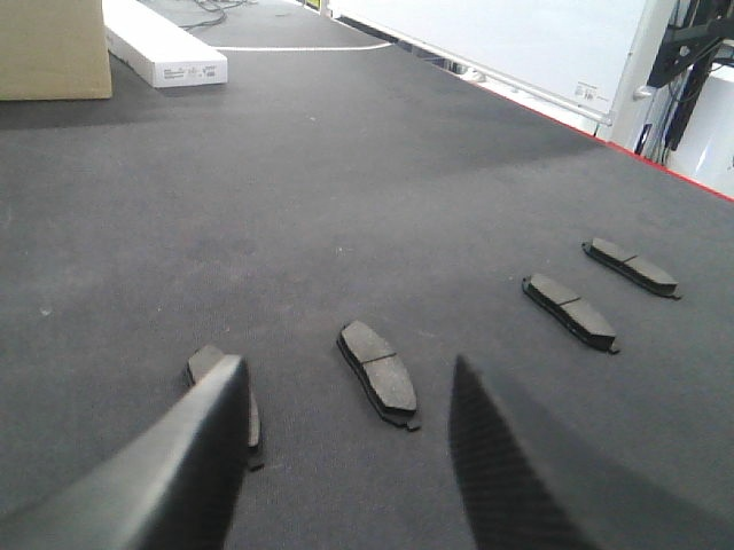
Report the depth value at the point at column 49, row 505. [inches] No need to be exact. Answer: 3 in
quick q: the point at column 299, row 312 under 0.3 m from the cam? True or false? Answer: False
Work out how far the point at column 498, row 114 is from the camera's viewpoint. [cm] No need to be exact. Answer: 109 cm
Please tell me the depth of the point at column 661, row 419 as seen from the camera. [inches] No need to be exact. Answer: 17 in
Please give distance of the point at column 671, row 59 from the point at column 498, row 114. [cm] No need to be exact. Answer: 47 cm
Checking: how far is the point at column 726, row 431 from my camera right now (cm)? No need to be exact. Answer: 44 cm
